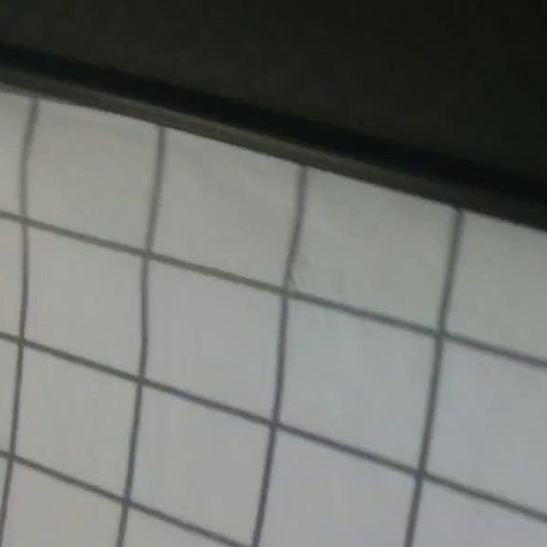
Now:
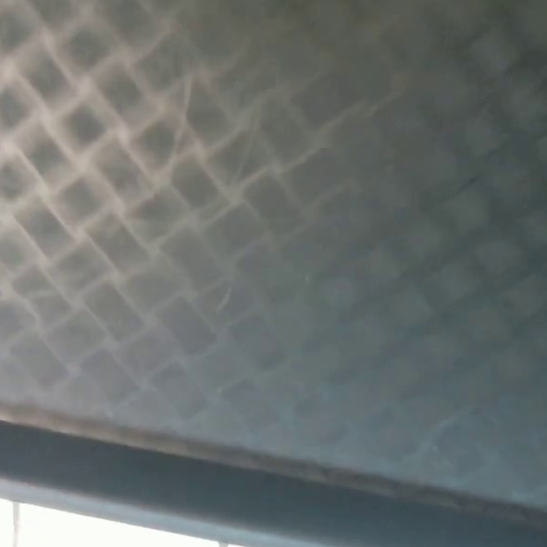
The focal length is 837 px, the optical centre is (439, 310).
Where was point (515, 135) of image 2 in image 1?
out of view
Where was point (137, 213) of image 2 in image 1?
out of view
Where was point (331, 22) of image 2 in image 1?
out of view
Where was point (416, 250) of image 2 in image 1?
out of view
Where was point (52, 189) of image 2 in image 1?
out of view
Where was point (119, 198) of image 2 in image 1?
out of view
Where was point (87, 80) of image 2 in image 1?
out of view
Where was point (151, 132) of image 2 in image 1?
out of view
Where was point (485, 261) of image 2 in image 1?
out of view
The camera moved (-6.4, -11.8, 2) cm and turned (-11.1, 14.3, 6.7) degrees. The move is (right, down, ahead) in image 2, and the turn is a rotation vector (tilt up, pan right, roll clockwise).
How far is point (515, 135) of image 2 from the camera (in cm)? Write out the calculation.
Same point in image 1: out of view, so can't triangulate
Depth ≈ 15.8 cm
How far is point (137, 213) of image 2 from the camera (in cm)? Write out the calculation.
Same point in image 1: out of view, so can't triangulate
Depth ≈ 16.9 cm
